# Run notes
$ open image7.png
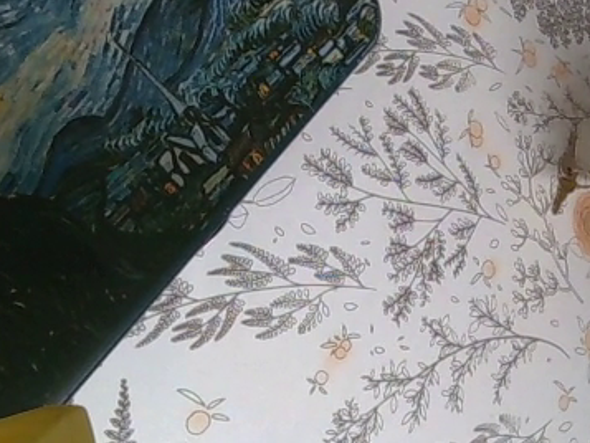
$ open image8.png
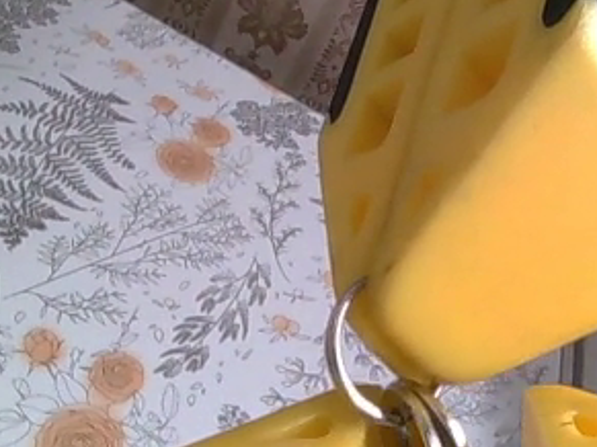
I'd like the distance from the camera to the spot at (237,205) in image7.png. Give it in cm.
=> It's 23.7 cm away.
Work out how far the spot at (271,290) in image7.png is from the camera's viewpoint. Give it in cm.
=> 25.0 cm or so.
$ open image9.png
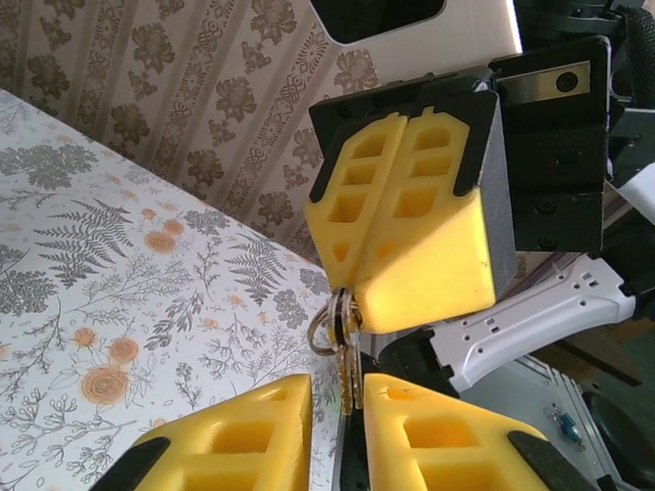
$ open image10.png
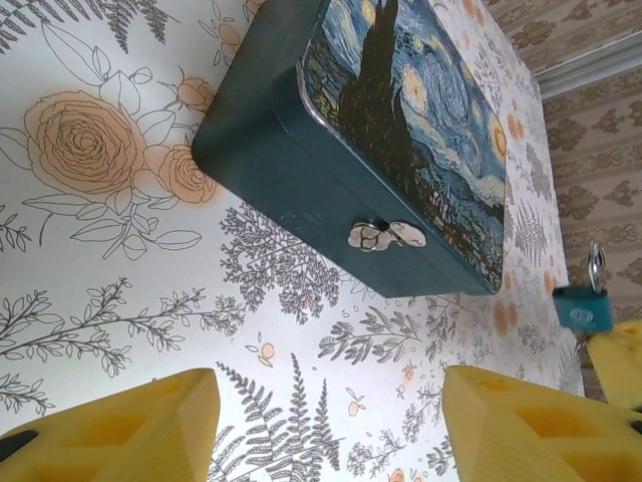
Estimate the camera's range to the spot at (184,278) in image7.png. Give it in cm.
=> About 22.9 cm.
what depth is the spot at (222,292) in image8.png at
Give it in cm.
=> About 50.5 cm from the camera.
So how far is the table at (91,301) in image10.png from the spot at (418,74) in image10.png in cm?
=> I'd say 17.8 cm.
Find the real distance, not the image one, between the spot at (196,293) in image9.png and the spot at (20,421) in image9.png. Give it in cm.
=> Roughly 22.4 cm in a straight line.
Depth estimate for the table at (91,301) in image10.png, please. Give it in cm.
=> About 14.0 cm from the camera.
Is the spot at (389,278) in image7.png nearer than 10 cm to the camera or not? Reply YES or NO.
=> NO.
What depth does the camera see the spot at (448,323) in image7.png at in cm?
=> 30.3 cm from the camera.
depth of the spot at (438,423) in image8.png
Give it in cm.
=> I'd estimate 8.6 cm.
